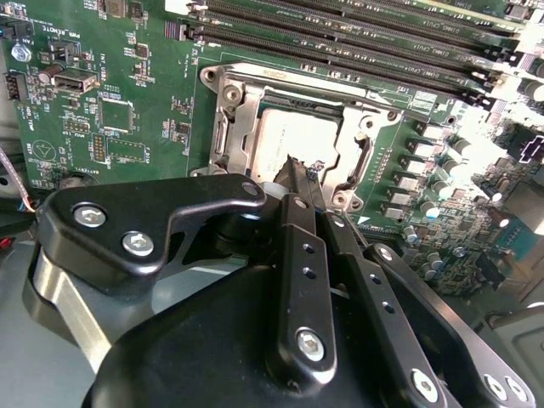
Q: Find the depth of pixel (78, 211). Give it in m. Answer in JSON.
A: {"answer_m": 0.073}
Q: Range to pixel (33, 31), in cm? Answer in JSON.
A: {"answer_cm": 15.1}
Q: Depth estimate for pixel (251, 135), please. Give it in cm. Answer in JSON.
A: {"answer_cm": 17.2}
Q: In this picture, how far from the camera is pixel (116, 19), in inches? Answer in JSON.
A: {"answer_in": 5.9}
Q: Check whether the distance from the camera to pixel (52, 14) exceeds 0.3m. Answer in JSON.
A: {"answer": false}
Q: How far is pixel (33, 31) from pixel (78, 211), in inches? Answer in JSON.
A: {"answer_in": 5.1}
